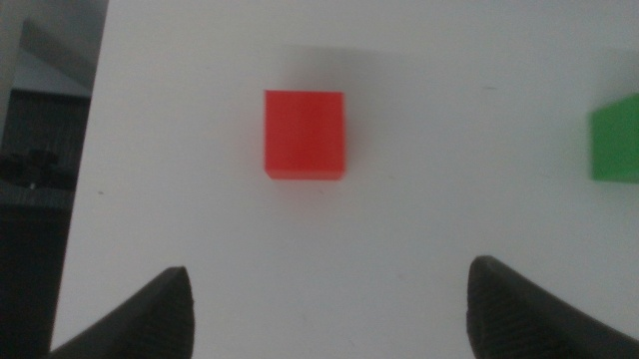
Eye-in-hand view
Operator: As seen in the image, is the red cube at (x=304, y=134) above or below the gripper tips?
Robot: above
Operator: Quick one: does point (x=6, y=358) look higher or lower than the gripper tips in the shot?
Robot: lower
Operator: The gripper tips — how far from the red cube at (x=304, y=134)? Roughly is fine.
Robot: approx. 0.17 m
